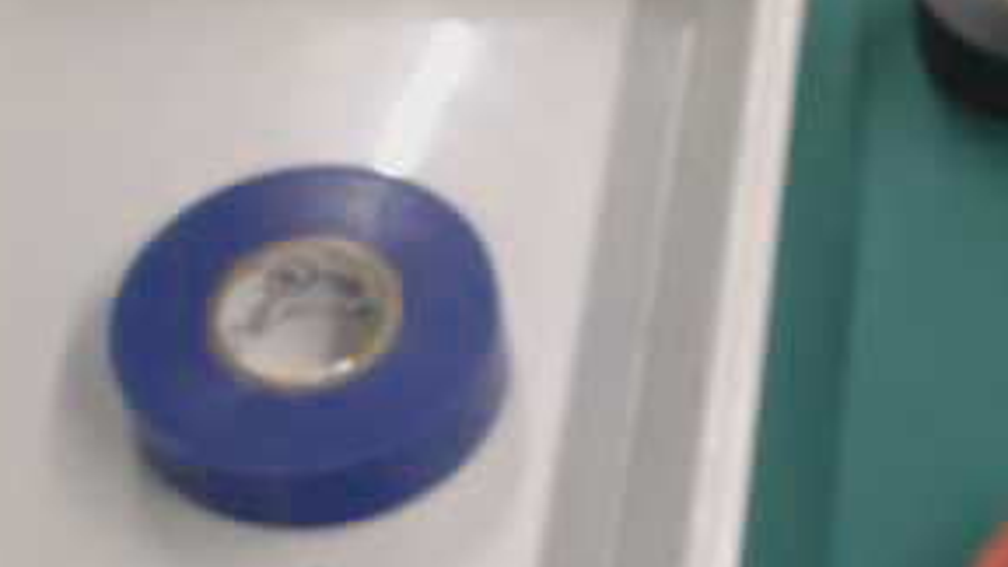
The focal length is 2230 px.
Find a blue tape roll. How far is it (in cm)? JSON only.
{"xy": [306, 341], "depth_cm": 43.0}
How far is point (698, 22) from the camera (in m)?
0.492
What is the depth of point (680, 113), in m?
0.479
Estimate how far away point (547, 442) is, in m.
0.433
